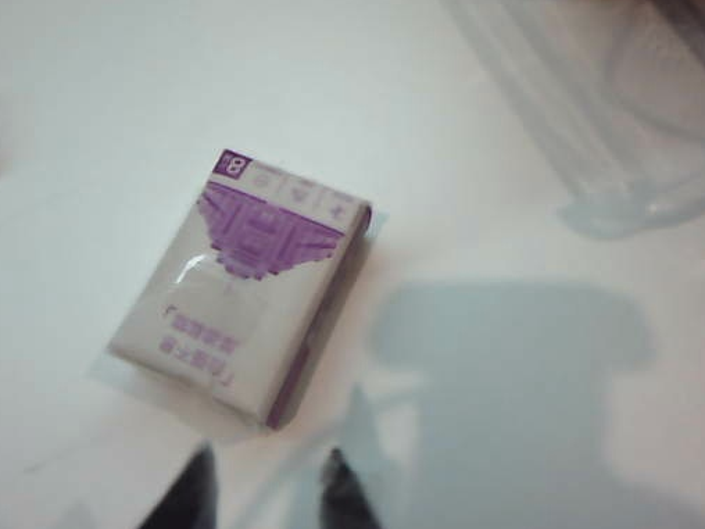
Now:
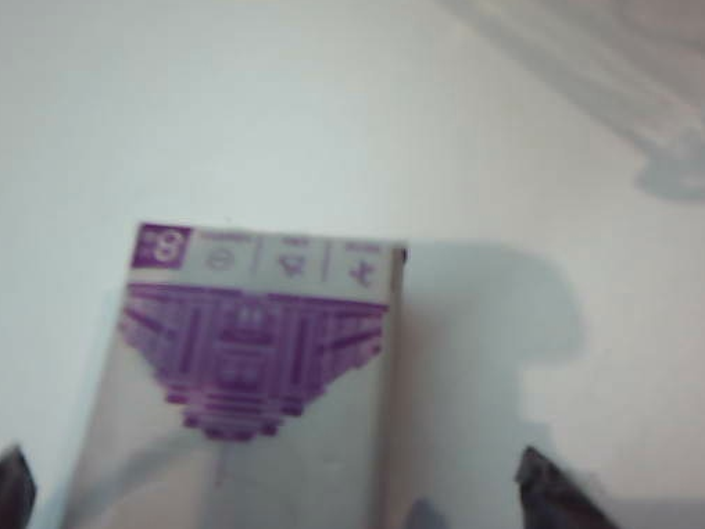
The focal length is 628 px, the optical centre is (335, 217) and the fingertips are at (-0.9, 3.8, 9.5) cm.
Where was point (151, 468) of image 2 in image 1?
[195, 276]
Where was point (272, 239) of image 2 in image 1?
[294, 178]
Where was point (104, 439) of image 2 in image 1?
[175, 256]
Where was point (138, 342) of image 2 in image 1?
[204, 212]
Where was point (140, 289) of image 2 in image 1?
[214, 185]
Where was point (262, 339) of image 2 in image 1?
[269, 230]
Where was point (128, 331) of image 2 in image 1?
[201, 205]
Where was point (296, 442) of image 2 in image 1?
[270, 287]
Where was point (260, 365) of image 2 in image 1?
[264, 243]
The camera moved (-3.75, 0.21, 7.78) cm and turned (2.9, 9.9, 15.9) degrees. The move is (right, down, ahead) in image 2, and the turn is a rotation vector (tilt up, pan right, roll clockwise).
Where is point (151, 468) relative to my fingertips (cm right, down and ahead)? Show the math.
Match in image 1: (195, 276)
Lens distortion: small
Without the rotation = (195, 276) rotated by (-2.9, -9.9, -15.9) degrees = (103, 366)
Parallax in y = 366 - 468 = -102 px
Pixels from centre = 366 - 217 = 149 px
Depth = (focal length * move down - pixels from centre * move ahead) / parallax = (628 * 0.21 - 149 * 7.78) / (-102) = (131.88 - 1159.22) / (-102) = -1027.34 / (-102) = 10.1 cm
Right of the camera = (x - centre x) * depth / focal length = (151 - 335) * 10.1 / 628 = -3.0 cm
Down from the camera = (y - centre y) * depth / focal length = (468 - 217) * 10.1 / 628 = 4.0 cm
From the fingertips = (right, down, depth) - fingertips = (-3.0, 4.0, 10.1) - (-0.9, 3.8, 9.5) = (-2.1, 0.2, 0.6) cm
Between the fingers? yes
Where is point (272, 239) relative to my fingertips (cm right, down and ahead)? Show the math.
Match in image 1: (294, 178)
Lens distortion: small
Without the rotation = (294, 178) rotated by (-2.9, -9.9, -15.9) degrees = (179, 237)
Parallax in x = 179 - 272 = -93 px
Pixels from centre = 179 - 335 = -156 px
Depth = (focal length * move right - pixels from centre * move ahead) / parallax = (628 * (-3.75) - (-156) * 7.78) / (-93) = (-2355 - (-1213.68)) / (-93) = -1141.32 / (-93) = 12.3 cm
Right of the camera = (x - centre x) * depth / focal length = (272 - 335) * 12.3 / 628 = -1.2 cm
Down from the camera = (y - centre y) * depth / focal length = (239 - 217) * 12.3 / 628 = 0.4 cm
From the fingertips = (right, down, depth) - fingertips = (-1.2, 0.4, 12.3) - (-0.9, 3.8, 9.5) = (-0.3, -3.4, 2.8) cm
Between the fingers? no
